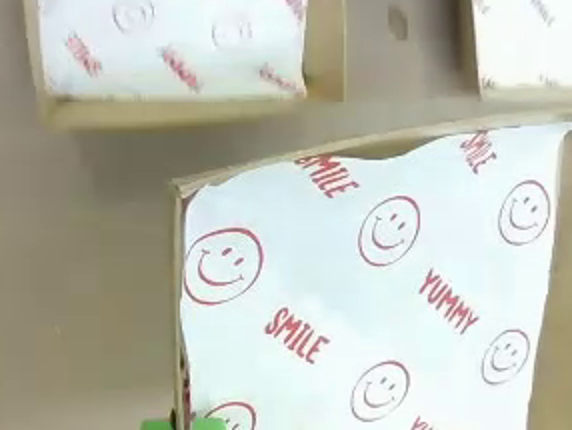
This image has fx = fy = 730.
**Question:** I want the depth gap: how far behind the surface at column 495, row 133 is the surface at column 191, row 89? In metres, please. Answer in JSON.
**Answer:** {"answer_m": 0.160}

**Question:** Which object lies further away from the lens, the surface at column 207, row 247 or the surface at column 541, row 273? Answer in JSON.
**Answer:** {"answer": "surface at column 541, row 273"}

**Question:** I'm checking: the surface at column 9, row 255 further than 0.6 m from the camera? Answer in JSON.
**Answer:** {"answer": false}

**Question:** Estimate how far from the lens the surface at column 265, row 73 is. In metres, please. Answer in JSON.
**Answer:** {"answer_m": 0.326}

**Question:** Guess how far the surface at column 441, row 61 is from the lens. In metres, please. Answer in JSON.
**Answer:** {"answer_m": 0.353}

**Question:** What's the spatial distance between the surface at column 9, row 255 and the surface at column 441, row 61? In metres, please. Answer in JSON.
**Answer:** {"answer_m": 0.229}

